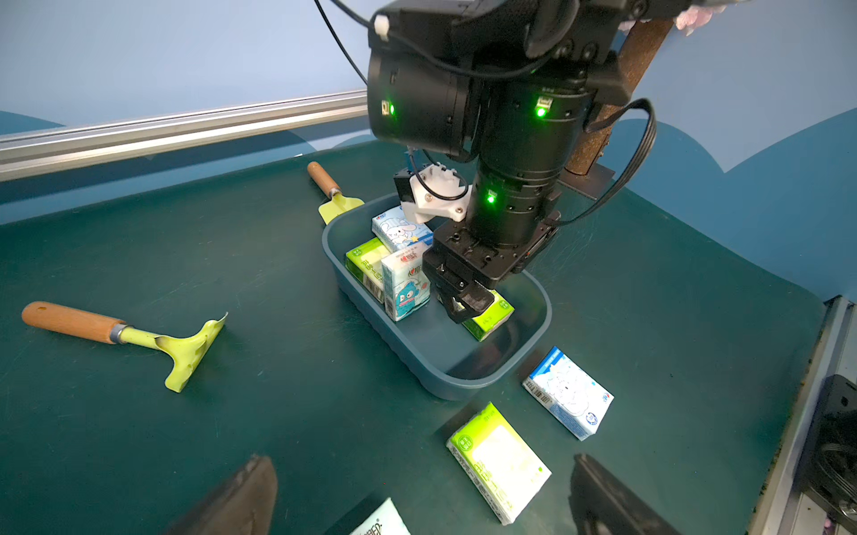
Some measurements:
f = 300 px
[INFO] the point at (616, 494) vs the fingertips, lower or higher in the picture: lower
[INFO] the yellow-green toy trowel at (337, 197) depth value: 42.5cm
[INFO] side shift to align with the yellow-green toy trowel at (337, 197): 12.1cm to the left
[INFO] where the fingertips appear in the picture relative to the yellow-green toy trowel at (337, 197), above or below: below
